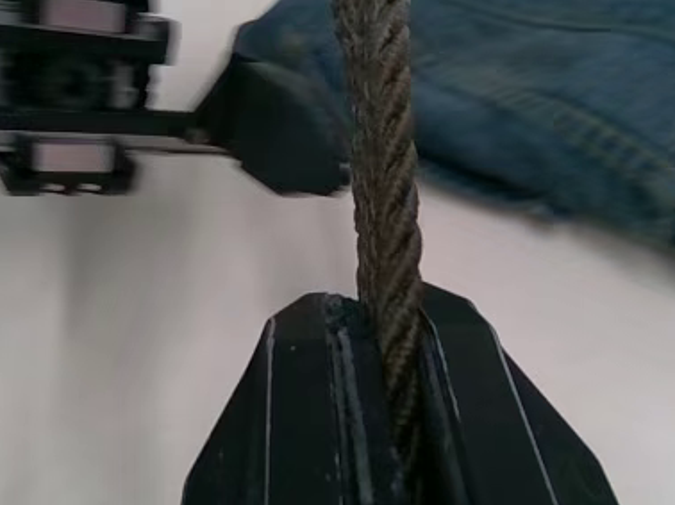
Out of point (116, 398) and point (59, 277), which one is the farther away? Point (59, 277).
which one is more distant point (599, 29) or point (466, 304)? Point (599, 29).
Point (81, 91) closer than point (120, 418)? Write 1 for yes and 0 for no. 1
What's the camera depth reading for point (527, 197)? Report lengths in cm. 26.1 cm.
